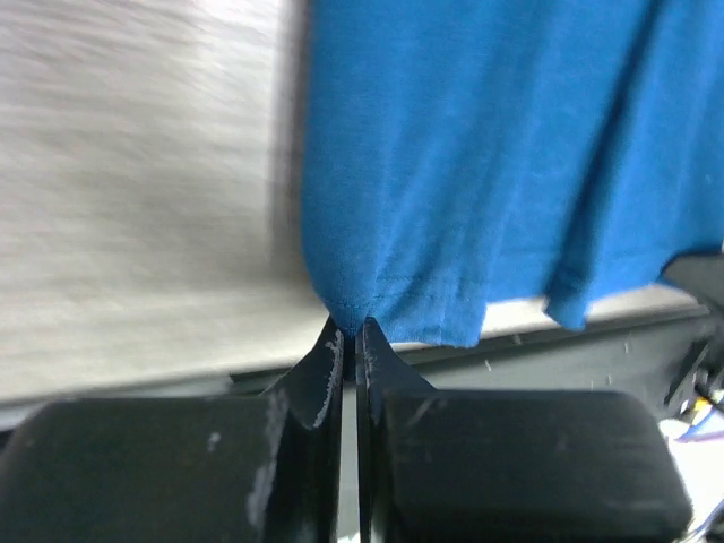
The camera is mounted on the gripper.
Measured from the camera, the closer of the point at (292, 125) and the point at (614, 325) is the point at (292, 125).
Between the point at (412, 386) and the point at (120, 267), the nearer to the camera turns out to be the point at (412, 386).
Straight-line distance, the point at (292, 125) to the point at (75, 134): 51 mm.
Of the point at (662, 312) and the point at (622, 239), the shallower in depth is the point at (622, 239).
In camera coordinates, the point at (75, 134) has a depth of 98 mm.
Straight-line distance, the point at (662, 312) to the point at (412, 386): 269 mm.
